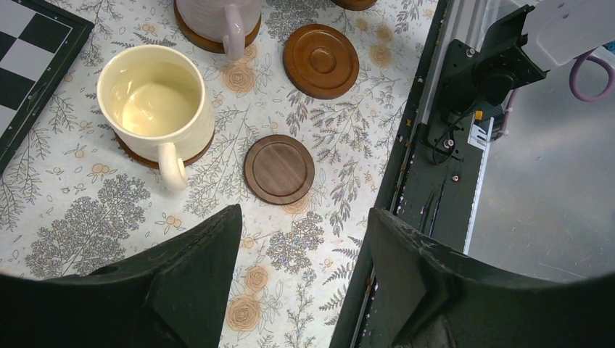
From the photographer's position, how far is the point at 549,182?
532 millimetres

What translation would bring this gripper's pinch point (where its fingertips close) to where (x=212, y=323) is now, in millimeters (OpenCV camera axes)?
(-31, 32, -42)

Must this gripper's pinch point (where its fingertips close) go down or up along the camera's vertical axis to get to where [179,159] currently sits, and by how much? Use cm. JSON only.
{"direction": "up", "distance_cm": 3.7}

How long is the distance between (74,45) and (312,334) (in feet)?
1.40

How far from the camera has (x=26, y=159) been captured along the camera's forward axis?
0.32 meters

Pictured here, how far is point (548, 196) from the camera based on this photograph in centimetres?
52.5

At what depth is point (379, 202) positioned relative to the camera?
1.432 feet

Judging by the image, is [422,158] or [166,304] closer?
[166,304]

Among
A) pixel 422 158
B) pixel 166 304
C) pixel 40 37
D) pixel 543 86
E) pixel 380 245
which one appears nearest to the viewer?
pixel 166 304

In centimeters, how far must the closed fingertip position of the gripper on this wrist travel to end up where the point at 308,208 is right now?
25.3

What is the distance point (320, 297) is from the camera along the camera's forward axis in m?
0.39

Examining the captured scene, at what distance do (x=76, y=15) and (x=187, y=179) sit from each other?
0.22m

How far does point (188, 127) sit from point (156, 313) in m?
0.24

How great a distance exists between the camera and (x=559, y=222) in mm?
522

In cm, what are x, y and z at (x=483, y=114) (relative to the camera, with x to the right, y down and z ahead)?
(29.0, -10.5, 51.5)

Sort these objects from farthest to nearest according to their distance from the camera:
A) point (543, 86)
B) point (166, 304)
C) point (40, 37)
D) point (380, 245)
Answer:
point (543, 86), point (40, 37), point (380, 245), point (166, 304)

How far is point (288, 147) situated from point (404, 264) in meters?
0.32

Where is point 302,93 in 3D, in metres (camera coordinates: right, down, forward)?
(-0.009, -0.115, 0.427)

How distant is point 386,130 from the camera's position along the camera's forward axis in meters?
0.46

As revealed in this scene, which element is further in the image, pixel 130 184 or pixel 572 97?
pixel 572 97

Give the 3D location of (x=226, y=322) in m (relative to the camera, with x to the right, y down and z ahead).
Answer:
(-0.093, 0.165, 0.350)

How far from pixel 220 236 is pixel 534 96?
648 mm

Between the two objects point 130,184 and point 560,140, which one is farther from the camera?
point 560,140

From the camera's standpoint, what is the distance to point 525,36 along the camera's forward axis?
13.64 inches

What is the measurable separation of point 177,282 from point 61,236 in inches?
13.01

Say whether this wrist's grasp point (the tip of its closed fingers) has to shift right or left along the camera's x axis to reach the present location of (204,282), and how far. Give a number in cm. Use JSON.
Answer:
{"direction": "left", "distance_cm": 3.1}

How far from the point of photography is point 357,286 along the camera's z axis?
405 millimetres
